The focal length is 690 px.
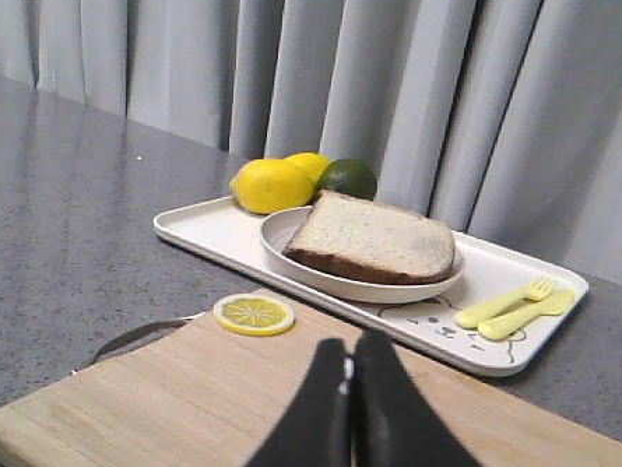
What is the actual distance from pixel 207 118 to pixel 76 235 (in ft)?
1.397

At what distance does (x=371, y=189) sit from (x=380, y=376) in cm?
68.6

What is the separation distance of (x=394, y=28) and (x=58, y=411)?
0.646 meters

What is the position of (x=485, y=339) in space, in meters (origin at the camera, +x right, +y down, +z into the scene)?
(0.141, 0.085, 0.556)

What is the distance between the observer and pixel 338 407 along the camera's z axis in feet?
0.290

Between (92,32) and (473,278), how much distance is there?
0.772 m

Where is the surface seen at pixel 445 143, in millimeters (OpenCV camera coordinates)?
(166, -111, 837)

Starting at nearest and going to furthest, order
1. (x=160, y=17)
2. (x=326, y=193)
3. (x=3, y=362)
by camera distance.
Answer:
(x=3, y=362) → (x=326, y=193) → (x=160, y=17)

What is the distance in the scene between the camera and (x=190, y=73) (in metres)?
1.028

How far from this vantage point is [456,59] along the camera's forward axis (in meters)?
0.791

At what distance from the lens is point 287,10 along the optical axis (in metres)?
0.921

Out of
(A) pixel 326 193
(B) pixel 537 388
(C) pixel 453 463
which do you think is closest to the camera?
(C) pixel 453 463

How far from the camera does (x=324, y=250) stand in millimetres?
582

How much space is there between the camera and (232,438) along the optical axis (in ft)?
1.227

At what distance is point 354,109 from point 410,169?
0.117 metres

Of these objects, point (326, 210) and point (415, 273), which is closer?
point (415, 273)

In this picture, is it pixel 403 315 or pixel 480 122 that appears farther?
pixel 480 122

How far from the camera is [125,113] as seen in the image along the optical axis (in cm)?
114.3

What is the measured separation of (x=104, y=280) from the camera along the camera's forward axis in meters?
0.568

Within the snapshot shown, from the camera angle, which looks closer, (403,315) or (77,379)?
(77,379)

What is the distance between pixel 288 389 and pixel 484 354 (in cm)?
18.2

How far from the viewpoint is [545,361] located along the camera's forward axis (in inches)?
21.38

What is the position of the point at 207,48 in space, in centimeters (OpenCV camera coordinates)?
(-15.1, -27.0, 100.3)
